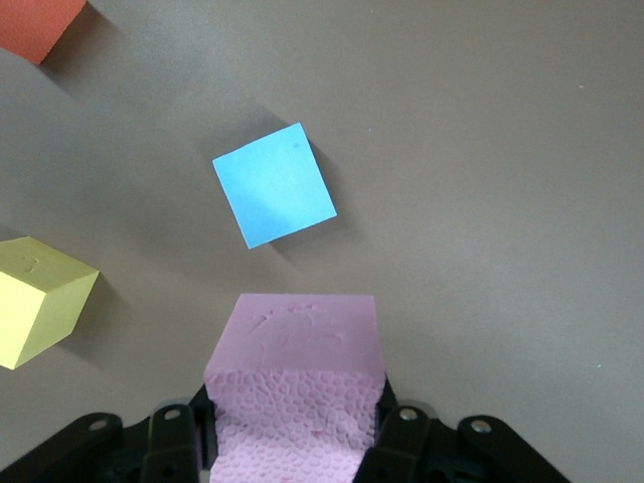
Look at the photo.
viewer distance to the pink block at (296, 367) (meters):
0.12
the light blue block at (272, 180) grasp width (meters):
0.06
